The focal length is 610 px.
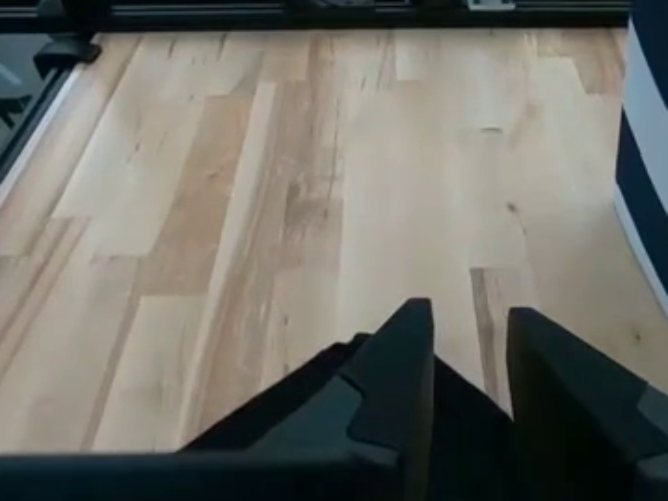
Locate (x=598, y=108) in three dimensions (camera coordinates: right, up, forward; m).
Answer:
(0.239, 0.128, 0.516)

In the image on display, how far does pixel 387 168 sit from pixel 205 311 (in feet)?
0.597

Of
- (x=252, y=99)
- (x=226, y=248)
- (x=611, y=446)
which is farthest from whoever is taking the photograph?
(x=252, y=99)

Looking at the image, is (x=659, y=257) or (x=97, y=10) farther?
(x=97, y=10)

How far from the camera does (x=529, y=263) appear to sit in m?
0.410

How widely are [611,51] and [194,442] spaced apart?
52.3 cm

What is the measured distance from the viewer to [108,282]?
434 millimetres

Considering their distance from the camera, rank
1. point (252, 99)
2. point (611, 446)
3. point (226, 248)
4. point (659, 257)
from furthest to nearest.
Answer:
1. point (252, 99)
2. point (226, 248)
3. point (659, 257)
4. point (611, 446)

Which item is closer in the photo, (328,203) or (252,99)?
(328,203)

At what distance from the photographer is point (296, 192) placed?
47.7 cm

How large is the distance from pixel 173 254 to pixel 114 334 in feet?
0.228

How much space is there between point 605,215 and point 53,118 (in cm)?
47.8

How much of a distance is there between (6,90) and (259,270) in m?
1.633

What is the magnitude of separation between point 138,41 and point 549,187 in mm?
443

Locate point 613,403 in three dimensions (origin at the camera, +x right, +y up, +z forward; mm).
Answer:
(32, -18, 67)

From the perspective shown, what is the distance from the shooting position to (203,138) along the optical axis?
53.0 cm

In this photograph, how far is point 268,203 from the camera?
47.2 centimetres

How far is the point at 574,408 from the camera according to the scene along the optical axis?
2.81 inches

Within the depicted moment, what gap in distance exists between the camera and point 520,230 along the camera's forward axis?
1.417ft

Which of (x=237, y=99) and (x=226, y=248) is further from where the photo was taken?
(x=237, y=99)

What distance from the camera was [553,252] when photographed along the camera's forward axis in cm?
41.4

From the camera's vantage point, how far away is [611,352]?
0.358 metres

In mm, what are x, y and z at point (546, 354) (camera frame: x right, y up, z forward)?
(30, -15, 82)
